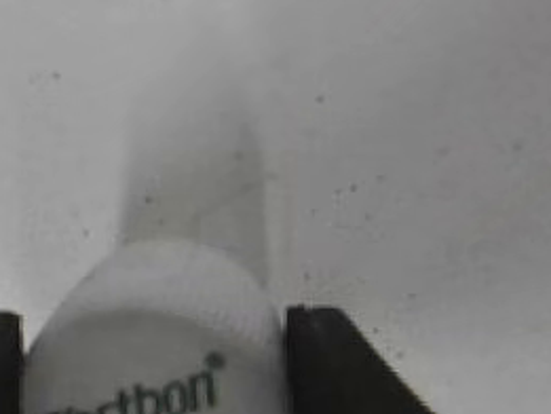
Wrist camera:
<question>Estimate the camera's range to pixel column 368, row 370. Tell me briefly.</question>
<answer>It's roughly 0.102 m from the lens.</answer>
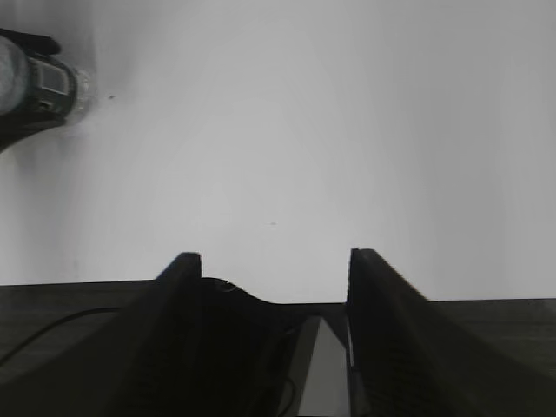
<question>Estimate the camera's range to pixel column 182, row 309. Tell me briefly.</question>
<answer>It's roughly 0.098 m from the lens.</answer>
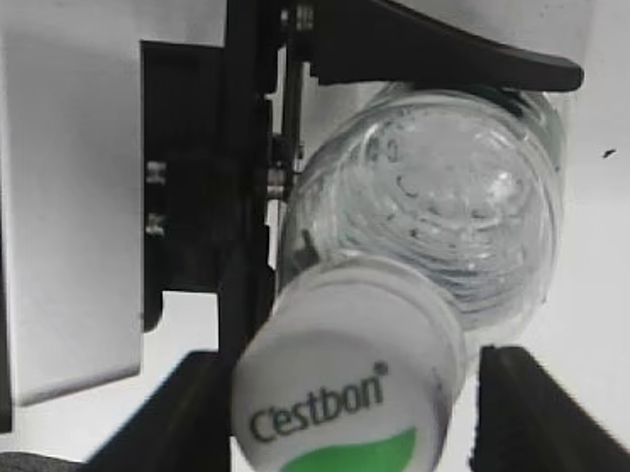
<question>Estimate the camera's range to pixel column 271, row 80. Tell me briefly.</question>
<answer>It's roughly 0.203 m from the lens.</answer>
